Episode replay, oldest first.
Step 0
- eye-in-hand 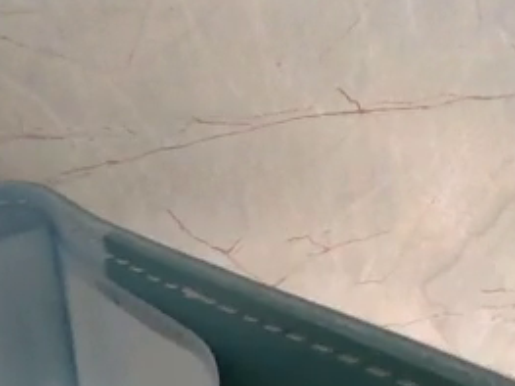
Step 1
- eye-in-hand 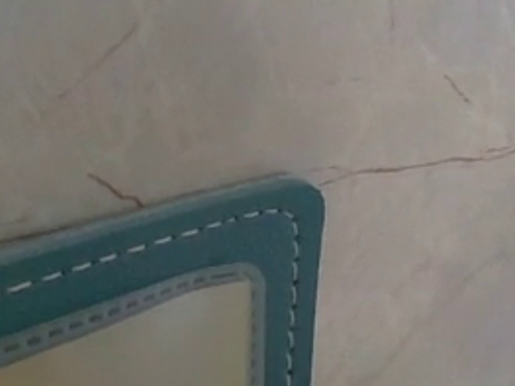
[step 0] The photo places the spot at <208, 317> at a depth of 81 millimetres.
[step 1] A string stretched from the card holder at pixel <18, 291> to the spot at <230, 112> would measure 27 millimetres.
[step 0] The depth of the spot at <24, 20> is 121 millimetres.
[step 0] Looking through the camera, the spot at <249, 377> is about 78 millimetres away.
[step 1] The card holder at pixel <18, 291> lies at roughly 67 millimetres from the camera.
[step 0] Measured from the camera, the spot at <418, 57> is 165 millimetres away.
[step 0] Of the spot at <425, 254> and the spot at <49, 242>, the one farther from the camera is the spot at <425, 254>.
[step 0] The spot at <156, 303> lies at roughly 86 millimetres from the camera.
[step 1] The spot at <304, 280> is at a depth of 91 millimetres.
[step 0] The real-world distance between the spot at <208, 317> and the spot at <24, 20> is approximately 65 millimetres.
